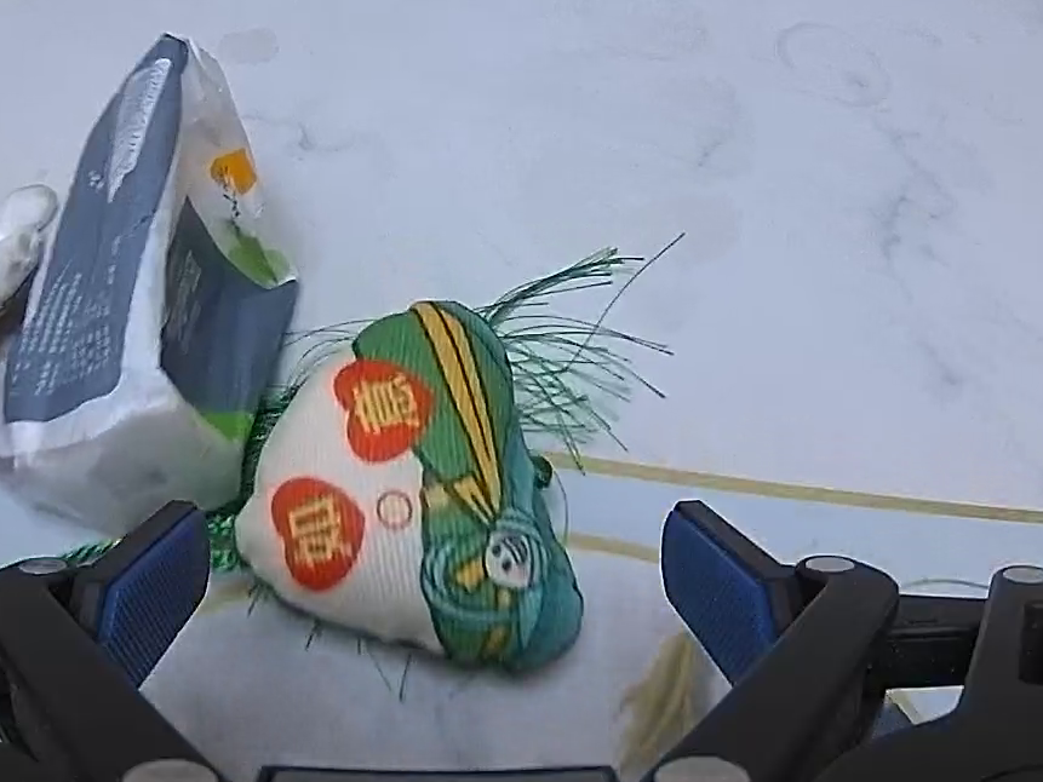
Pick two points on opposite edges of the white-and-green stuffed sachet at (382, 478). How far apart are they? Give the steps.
Physical span ≈ 6.8 cm
Edges: (337, 349), (446, 661)
Span in the image = √((446 - 337)² + (661 - 349)²) = 330 px
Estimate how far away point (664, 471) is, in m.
0.218
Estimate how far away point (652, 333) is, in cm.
24.0
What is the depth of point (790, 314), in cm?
24.4
